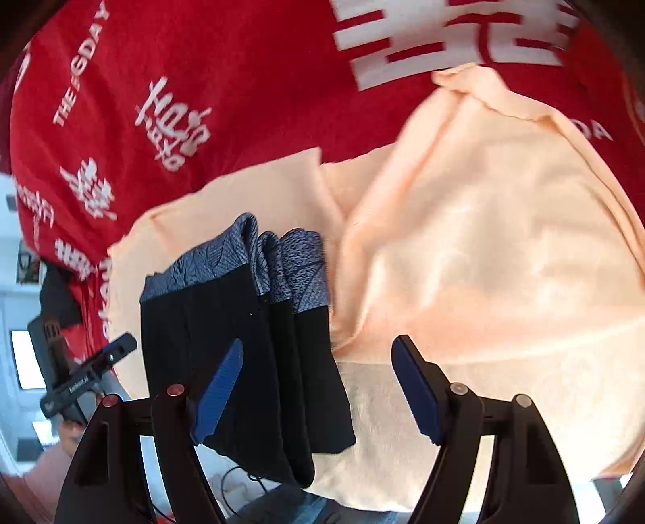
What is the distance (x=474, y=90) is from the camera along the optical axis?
154mm

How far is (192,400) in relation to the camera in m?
0.065

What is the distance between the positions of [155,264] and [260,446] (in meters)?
0.422

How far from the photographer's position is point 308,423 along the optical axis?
13.9 cm

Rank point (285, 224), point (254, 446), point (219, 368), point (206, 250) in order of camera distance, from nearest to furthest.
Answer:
point (219, 368)
point (254, 446)
point (206, 250)
point (285, 224)

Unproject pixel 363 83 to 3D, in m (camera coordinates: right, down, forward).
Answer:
(0.054, -0.224, 0.221)

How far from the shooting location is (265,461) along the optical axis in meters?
0.133

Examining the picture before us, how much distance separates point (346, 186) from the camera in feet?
0.650

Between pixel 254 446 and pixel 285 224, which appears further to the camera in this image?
pixel 285 224

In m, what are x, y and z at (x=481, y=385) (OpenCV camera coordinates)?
(0.120, 0.080, 0.139)

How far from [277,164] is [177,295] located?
182mm

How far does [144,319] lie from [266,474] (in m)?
0.252

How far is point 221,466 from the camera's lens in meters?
0.300

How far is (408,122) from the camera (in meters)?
0.172

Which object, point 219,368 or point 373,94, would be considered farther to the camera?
point 373,94

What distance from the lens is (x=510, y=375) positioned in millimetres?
128

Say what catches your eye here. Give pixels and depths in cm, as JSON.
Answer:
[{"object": "peach cloth", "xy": [484, 262], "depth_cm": 15.0}]

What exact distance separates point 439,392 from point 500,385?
0.119 meters
